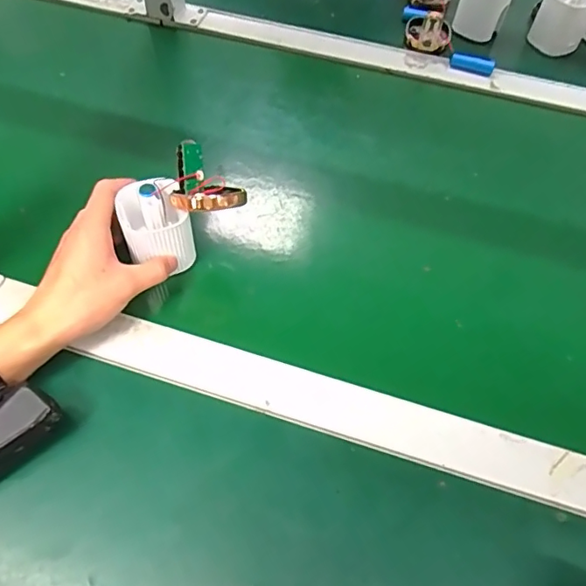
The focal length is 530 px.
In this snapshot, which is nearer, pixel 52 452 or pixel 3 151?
pixel 52 452

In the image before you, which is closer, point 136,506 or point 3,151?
point 136,506

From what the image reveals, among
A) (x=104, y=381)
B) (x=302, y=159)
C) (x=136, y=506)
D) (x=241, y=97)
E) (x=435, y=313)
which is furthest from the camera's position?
(x=241, y=97)

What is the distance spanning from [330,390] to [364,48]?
46.0 centimetres

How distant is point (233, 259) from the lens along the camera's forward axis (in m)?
0.483

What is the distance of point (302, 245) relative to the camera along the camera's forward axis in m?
0.493

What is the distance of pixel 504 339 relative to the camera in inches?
17.05

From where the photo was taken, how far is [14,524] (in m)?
0.337

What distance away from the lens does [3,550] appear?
12.96 inches

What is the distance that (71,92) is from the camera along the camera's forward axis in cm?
62.1

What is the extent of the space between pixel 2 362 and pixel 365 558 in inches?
10.40

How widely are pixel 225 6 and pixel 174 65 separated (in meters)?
0.141

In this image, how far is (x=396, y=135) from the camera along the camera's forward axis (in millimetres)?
563

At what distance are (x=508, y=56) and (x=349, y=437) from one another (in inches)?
22.62

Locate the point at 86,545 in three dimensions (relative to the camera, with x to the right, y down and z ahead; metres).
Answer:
(-0.131, 0.159, 0.338)

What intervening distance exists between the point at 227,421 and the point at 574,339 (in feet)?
0.933

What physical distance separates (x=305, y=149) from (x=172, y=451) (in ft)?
1.071

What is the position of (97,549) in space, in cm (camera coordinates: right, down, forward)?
(-12.4, 16.2, 33.8)

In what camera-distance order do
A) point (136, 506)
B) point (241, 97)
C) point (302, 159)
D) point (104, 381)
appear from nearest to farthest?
1. point (136, 506)
2. point (104, 381)
3. point (302, 159)
4. point (241, 97)

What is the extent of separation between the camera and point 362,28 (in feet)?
2.272

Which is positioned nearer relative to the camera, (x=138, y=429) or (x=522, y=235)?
(x=138, y=429)

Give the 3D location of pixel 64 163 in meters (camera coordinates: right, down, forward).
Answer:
(-0.253, -0.144, 0.580)

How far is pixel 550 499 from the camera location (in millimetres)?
366
